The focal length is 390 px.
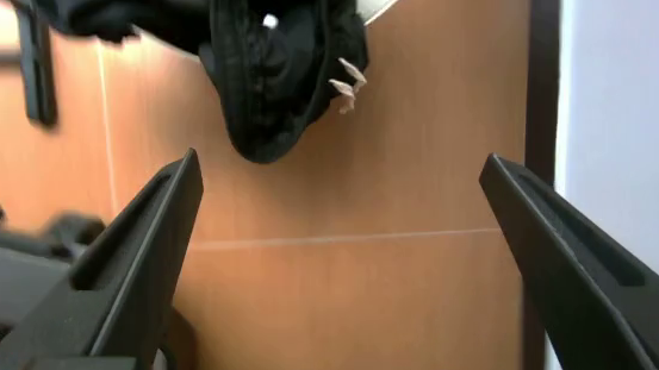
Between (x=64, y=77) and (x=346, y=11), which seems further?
(x=64, y=77)

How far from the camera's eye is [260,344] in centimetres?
74.7

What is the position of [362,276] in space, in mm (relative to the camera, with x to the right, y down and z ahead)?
(65, 180, 756)

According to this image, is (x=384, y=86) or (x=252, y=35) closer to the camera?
(x=252, y=35)

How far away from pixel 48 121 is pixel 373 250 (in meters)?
0.638

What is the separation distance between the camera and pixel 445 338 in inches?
31.03

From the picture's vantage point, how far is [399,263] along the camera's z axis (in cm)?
76.2

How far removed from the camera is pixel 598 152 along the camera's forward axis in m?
0.636

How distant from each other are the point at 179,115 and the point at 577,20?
2.334ft

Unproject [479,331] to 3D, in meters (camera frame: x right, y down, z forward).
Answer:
(0.306, 0.300, 0.795)

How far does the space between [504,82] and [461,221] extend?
0.923 ft

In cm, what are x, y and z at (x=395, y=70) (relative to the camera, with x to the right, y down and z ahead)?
(12.2, -21.4, 72.8)

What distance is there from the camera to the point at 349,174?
2.410ft

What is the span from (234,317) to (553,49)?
772mm

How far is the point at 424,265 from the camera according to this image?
0.768 metres

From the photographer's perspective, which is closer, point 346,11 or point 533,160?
point 346,11

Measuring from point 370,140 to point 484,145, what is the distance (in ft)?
0.741

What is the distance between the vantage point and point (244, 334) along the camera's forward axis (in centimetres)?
74.2

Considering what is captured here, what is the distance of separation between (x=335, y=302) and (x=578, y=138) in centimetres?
52.3

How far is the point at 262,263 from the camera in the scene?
2.400ft

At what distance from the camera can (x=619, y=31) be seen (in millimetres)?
602
